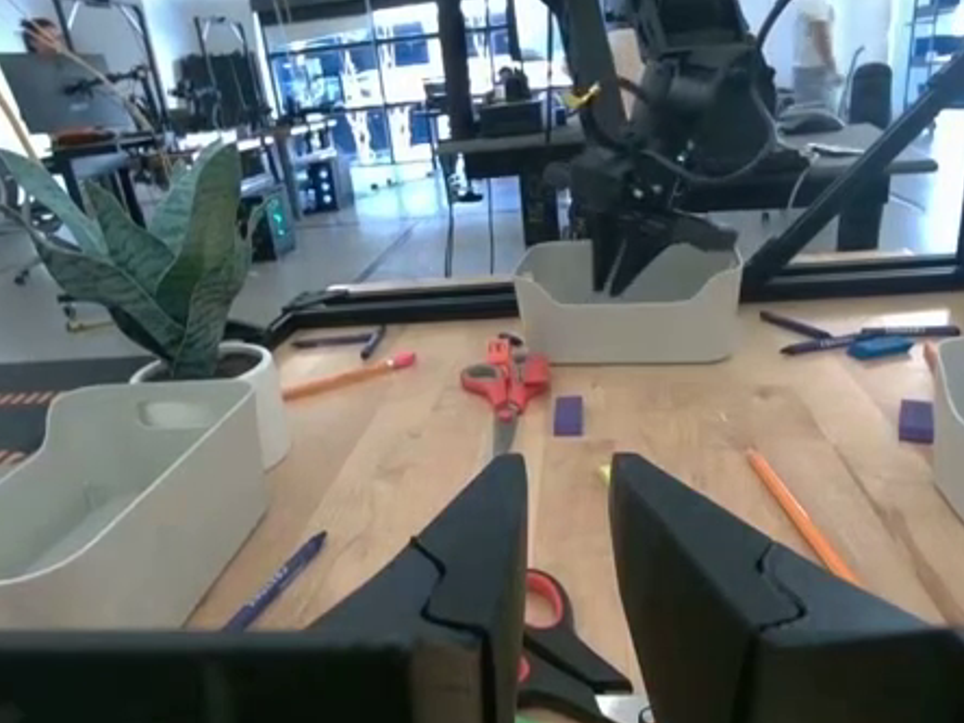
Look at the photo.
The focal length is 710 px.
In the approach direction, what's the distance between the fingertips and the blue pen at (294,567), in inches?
Approx. 8.9 inches.
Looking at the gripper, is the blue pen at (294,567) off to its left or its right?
My answer: left.
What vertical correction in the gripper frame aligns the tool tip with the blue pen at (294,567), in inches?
Shift 7.1 inches down.
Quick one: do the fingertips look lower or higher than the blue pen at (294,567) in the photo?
In the photo, the fingertips appear higher than the blue pen at (294,567).
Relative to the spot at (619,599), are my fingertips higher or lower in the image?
The fingertips are higher in the image.
